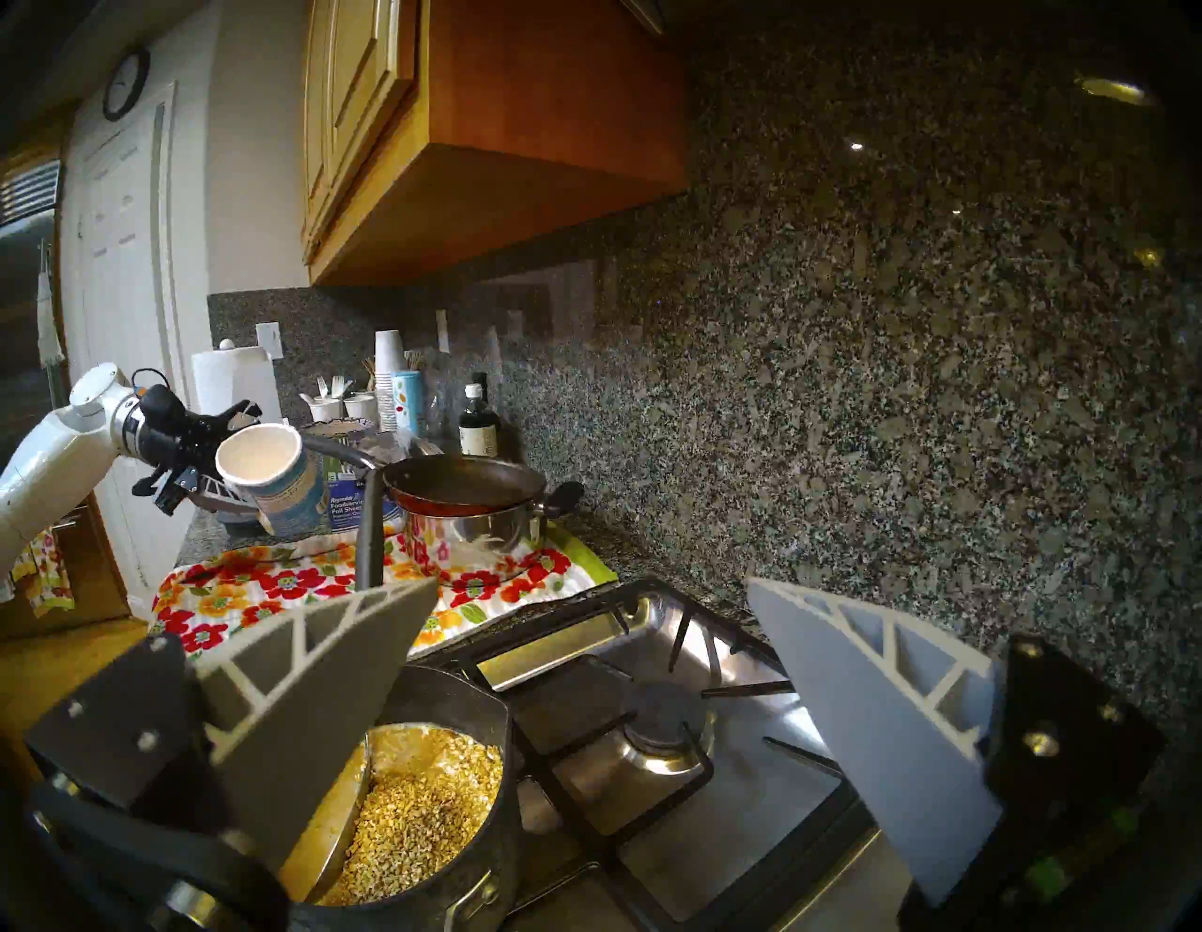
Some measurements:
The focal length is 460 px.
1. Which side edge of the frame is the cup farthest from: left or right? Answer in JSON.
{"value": "right"}
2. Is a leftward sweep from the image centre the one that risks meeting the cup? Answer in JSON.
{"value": "yes"}
